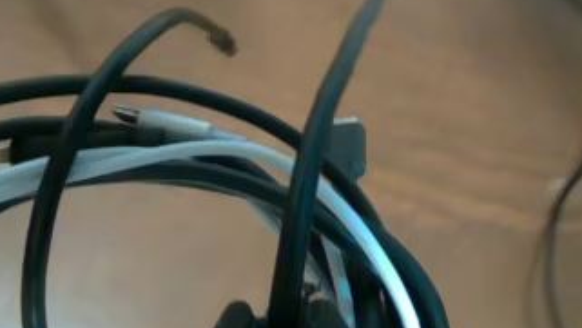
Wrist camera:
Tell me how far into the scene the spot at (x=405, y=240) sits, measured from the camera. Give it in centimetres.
about 41.5 centimetres

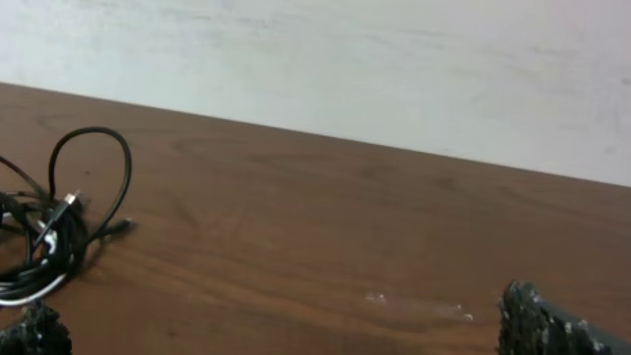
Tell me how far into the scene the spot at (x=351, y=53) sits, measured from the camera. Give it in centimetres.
about 57.3 centimetres

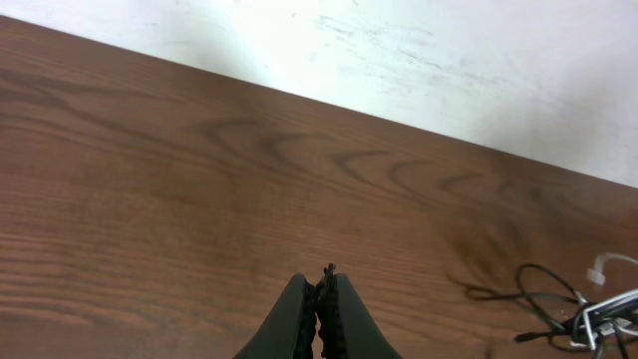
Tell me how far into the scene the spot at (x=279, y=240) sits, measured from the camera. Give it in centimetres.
about 42.3 centimetres

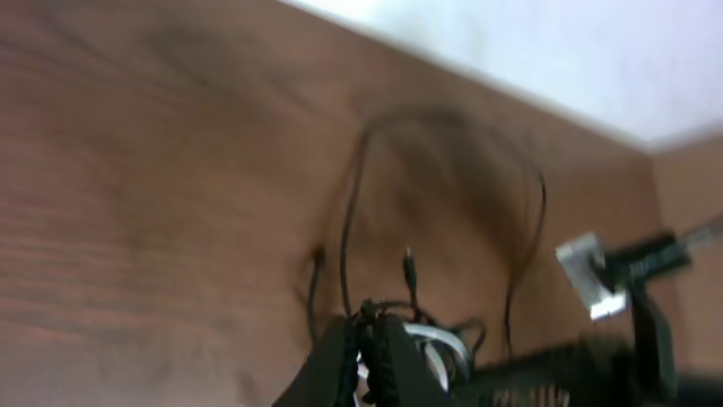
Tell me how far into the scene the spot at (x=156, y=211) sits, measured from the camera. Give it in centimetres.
about 29.6 centimetres

